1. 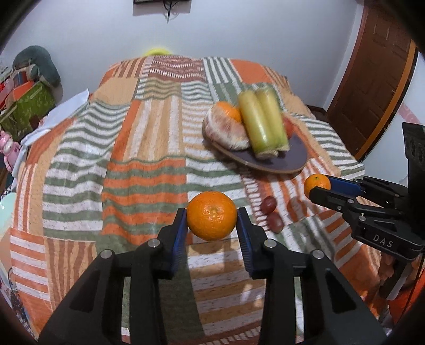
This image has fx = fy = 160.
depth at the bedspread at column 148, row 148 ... 22.8cm
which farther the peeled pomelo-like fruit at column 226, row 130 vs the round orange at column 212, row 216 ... the peeled pomelo-like fruit
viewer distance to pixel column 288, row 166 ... 23.3cm
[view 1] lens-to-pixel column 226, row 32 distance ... 92.7cm
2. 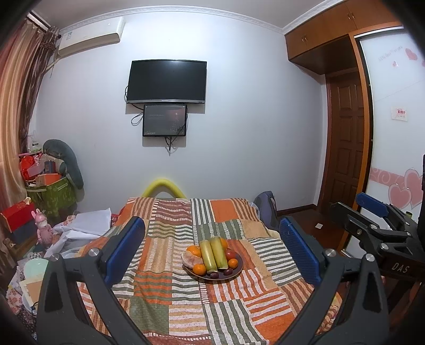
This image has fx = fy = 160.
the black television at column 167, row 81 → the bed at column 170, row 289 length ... 149.0cm
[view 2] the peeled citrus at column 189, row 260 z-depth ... 42.7cm
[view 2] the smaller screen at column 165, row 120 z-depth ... 134.0cm
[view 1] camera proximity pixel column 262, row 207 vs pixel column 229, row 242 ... pixel column 229, row 242
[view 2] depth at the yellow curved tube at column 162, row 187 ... 151.6cm
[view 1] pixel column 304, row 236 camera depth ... 17.4cm
